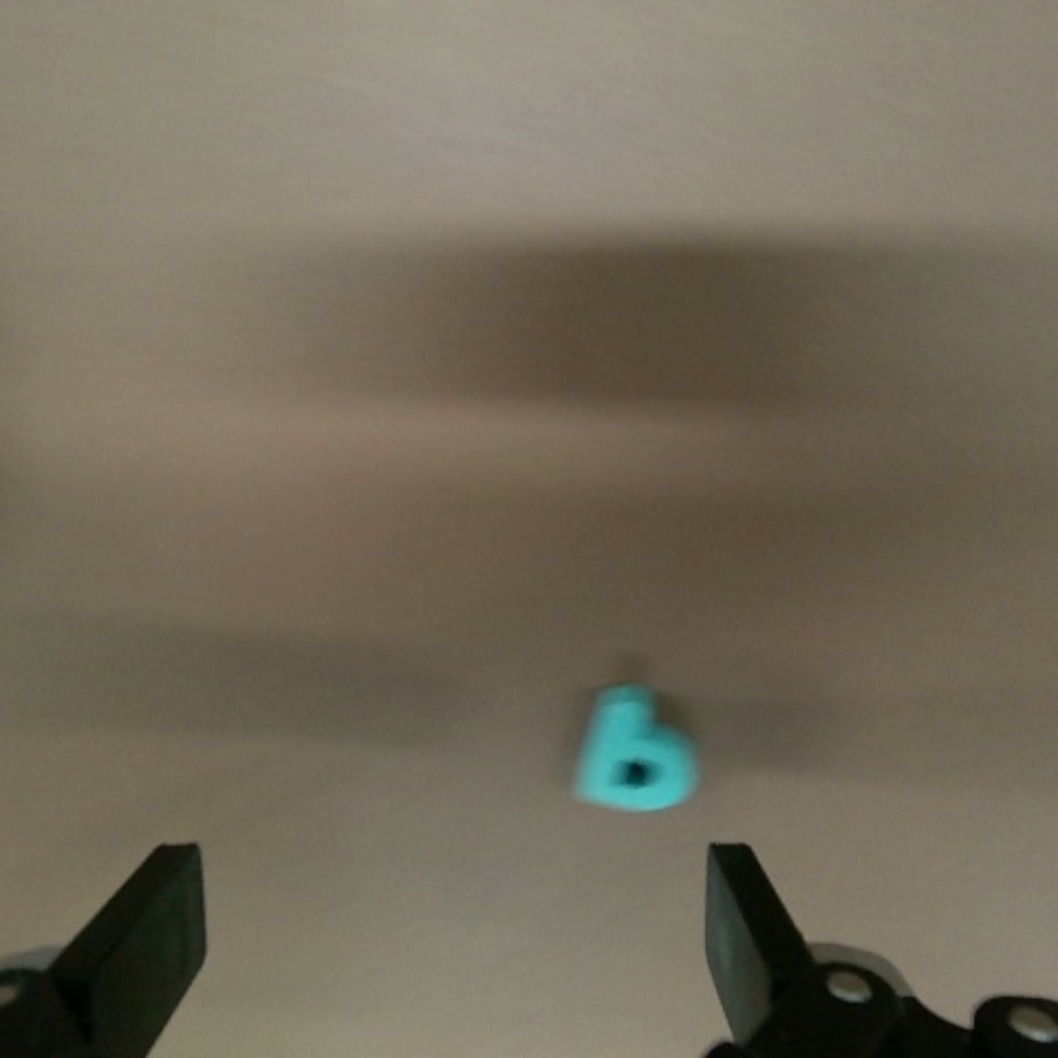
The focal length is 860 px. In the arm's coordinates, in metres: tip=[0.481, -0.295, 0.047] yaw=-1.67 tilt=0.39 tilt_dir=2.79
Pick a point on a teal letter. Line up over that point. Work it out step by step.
Teal letter: at (633, 752)
Going straight down, the gripper lands at: (489, 694)
Error right in the picture ≈ 0.035 m
Error up in the picture ≈ -0.011 m
Picture right, in the arm's axes = (cos(yaw), sin(yaw)) = (cos(-1.67), sin(-1.67)) = (-0.099, -0.995)
Picture up, in the arm's axes = (-sin(yaw), cos(yaw)) = (0.995, -0.099)
Move = error right × picture right + error up × picture up = 0.035 × (-0.099, -0.995) + (-0.011) × (0.995, -0.099) = (-0.014, -0.034) m
Goal = tip + move = (0.481, -0.295) + (-0.014, -0.034) = (0.467, -0.329) m
Length of the move = √((-0.014)² + (-0.034)²) = 0.037 m
Lined up before the move (within 0.02 m)? 0.037 ≥ 0.02, so no
